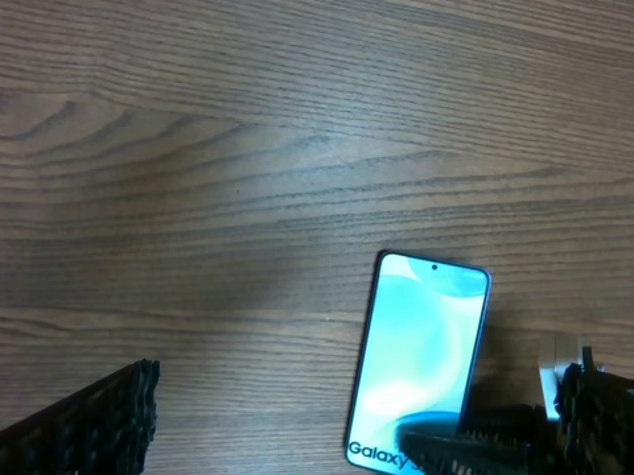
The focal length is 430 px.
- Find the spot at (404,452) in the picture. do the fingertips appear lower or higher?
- The fingertips are higher in the picture.
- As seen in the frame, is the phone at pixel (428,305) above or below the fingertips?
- In the frame, the phone at pixel (428,305) is above the fingertips.
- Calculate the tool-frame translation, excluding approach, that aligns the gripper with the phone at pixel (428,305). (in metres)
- Move the gripper 0.047 m right and 0.104 m down.
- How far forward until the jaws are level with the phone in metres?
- 0.182 m.
